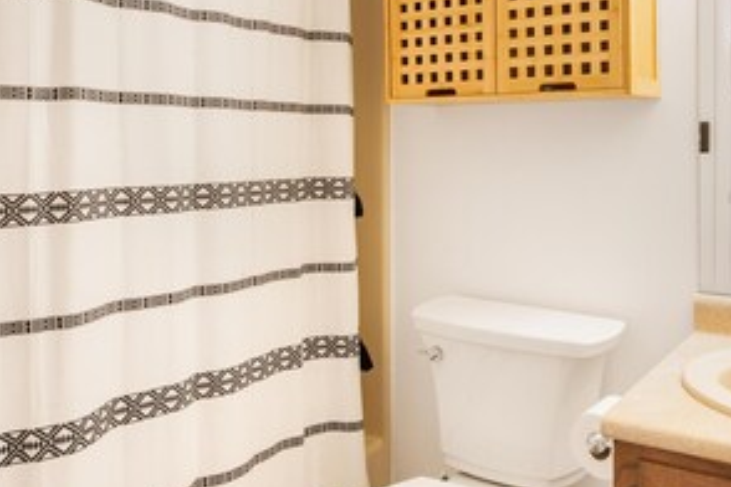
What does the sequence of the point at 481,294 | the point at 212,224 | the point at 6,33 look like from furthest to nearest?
the point at 481,294
the point at 212,224
the point at 6,33

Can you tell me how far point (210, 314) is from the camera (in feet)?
5.84

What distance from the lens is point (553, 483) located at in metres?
1.84

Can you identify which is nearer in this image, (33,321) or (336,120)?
(33,321)

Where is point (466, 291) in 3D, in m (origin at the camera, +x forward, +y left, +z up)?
(2.15, -0.30, -0.13)

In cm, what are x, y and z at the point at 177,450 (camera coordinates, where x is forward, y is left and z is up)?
(172, 38, -43)

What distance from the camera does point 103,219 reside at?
1531mm

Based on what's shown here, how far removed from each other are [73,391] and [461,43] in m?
1.12

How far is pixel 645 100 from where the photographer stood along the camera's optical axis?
1.75 meters

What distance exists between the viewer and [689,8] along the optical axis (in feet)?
5.41

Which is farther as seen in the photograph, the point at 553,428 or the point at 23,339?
the point at 553,428

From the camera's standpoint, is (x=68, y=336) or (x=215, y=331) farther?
(x=215, y=331)

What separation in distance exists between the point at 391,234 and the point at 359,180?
0.65ft

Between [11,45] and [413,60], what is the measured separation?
0.91 m

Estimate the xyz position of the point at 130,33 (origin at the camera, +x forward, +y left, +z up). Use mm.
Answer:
(1546, 474, 435)

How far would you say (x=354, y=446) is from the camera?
6.99ft

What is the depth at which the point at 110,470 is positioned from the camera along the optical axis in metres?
1.61

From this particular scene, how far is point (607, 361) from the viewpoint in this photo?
6.16 feet

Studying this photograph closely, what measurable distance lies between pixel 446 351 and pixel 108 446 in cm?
78

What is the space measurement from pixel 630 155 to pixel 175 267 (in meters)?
1.10

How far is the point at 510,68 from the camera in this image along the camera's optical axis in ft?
5.63

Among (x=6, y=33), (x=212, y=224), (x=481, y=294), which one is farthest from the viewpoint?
(x=481, y=294)

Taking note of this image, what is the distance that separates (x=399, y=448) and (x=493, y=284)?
0.66 meters
